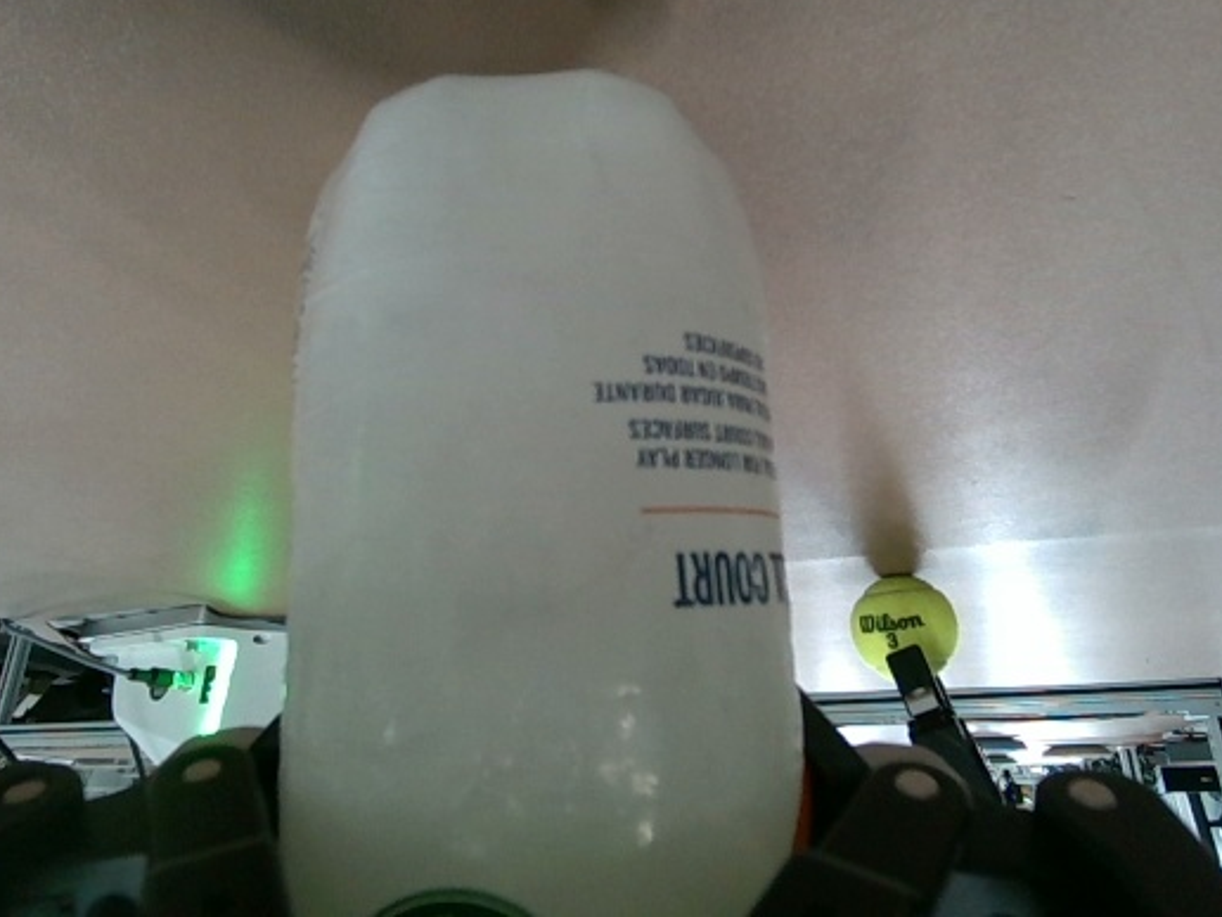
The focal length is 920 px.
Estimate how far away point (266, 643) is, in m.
0.715
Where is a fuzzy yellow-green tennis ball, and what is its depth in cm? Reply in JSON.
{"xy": [901, 614], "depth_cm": 57.5}
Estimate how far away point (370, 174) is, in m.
0.125
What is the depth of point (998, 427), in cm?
36.1
